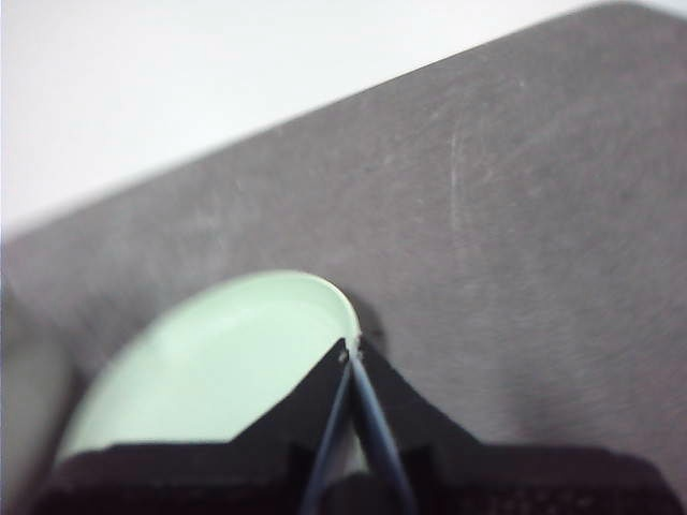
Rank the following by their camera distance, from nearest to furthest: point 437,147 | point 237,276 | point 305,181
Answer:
1. point 237,276
2. point 437,147
3. point 305,181

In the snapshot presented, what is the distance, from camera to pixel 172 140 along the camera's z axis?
0.780 meters

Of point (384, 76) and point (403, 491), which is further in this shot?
point (384, 76)

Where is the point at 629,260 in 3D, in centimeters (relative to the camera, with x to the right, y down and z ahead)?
(16.0, 0.2, 28.1)

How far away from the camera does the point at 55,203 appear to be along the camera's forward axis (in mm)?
841

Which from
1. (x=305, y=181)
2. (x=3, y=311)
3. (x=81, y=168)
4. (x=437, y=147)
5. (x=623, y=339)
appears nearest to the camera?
(x=623, y=339)

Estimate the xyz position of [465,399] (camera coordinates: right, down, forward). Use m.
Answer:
(0.059, 0.075, 0.252)

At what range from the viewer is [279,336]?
1.121 feet

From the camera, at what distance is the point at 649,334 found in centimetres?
24.0

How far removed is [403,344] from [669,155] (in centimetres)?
23.3

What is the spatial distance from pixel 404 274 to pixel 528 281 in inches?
3.50

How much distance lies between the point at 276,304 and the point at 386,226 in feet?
0.383

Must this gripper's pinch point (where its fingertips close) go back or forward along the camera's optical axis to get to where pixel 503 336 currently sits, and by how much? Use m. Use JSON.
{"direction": "forward", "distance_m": 0.140}

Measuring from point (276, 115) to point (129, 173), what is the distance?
27.1 cm

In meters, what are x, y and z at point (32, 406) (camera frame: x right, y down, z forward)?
(-0.207, 0.097, 0.314)

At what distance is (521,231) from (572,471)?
0.989ft

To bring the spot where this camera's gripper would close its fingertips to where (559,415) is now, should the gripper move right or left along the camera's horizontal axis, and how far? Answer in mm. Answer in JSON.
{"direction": "right", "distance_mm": 96}

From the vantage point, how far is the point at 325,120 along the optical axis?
70.3cm

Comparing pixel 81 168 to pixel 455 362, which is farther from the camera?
pixel 81 168

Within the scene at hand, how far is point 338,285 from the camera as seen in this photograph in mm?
372

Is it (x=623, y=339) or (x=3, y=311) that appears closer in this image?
(x=623, y=339)

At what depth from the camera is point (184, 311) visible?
38.0cm

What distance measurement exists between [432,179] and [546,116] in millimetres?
124

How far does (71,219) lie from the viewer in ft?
2.634

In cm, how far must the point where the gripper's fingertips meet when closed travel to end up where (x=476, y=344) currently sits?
16.1

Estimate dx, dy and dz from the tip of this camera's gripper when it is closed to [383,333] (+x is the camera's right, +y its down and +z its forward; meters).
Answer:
(0.021, 0.024, 0.179)

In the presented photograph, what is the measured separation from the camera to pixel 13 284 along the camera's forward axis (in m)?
0.658
